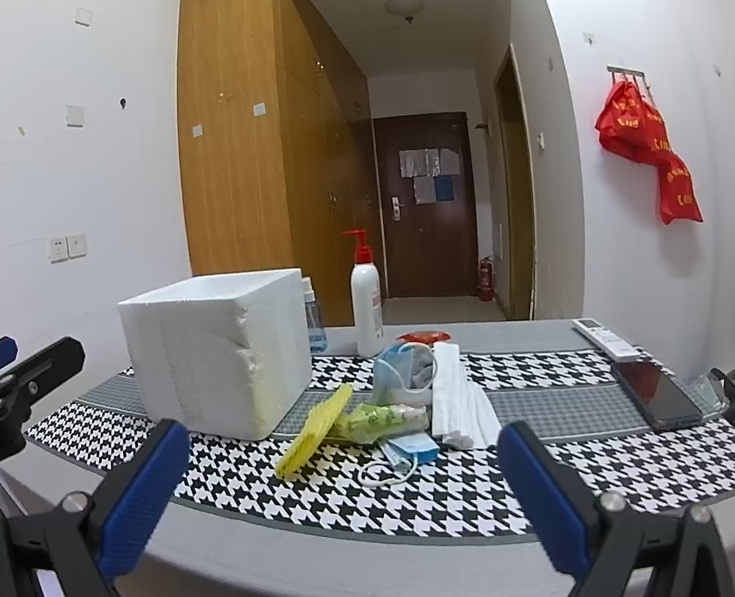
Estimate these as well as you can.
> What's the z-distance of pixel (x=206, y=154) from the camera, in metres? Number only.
1.632
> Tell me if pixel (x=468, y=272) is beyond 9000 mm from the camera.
no
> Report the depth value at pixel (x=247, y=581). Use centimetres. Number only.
18.9
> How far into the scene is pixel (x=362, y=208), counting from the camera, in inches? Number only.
124.7
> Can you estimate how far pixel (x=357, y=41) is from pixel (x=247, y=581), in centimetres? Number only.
358.4
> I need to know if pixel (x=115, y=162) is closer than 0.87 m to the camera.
no
